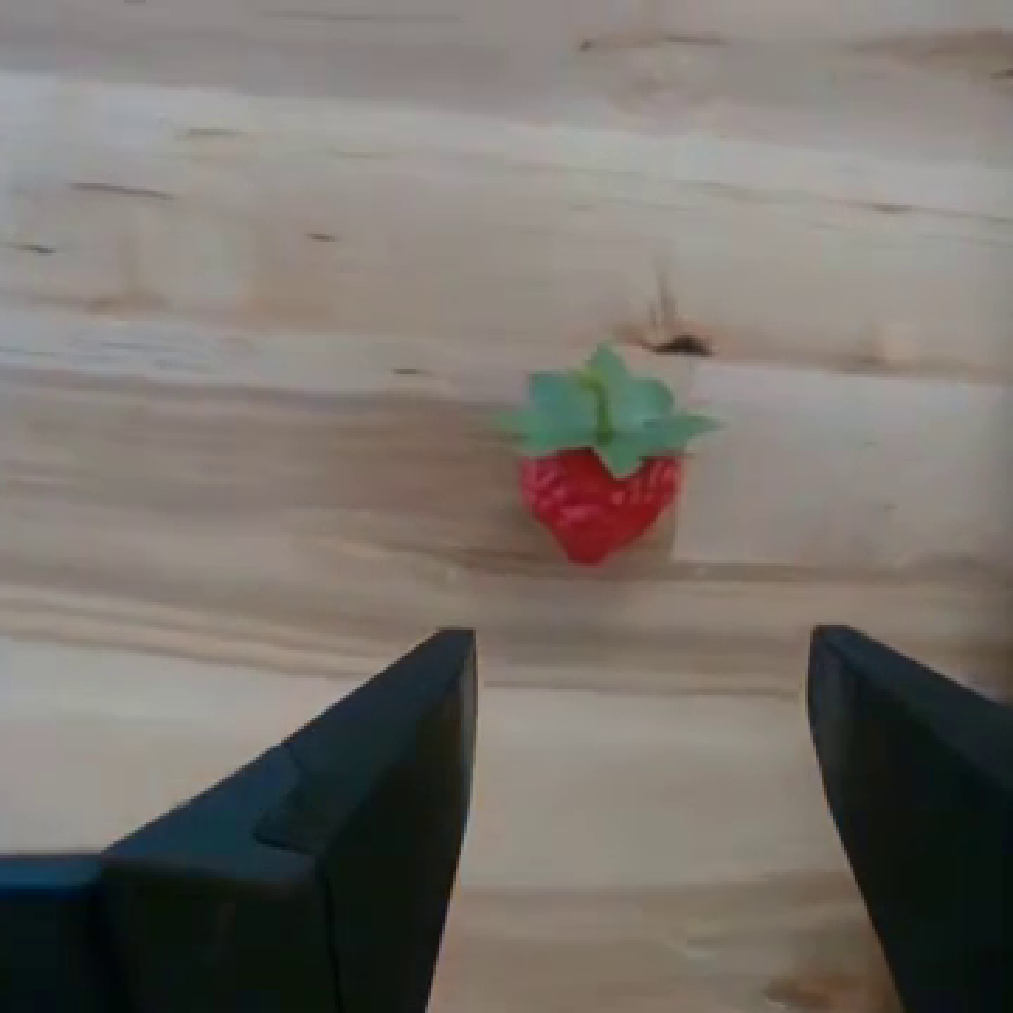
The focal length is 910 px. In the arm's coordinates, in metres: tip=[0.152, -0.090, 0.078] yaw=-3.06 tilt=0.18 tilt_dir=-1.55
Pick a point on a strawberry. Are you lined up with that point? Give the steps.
Strawberry: pixel (606, 482)
Where the gripper would land: (613, 536)
Gap right in the picture ≈ -0.002 m
Gap up in the picture ≈ 0.012 m
Picture right, in the arm's axes = (cos(yaw), sin(yaw)) = (cos(-3.06), sin(-3.06)) = (-0.997, -0.082)
Picture up, in the arm's axes = (-sin(yaw), cos(yaw)) = (0.082, -0.997)
Move = gap right * picture right + gap up * picture up = -0.002 * (-0.997, -0.082) + 0.012 * (0.082, -0.997) = (0.003, -0.012) m
Goal = tip + move = (0.152, -0.090) + (0.003, -0.012) = (0.155, -0.102) m
Length of the move = sqrt(0.003^2 + (-0.012)^2) = 0.012 m
Lined up (within 0.02 m)? 0.012 < 0.02, so yes
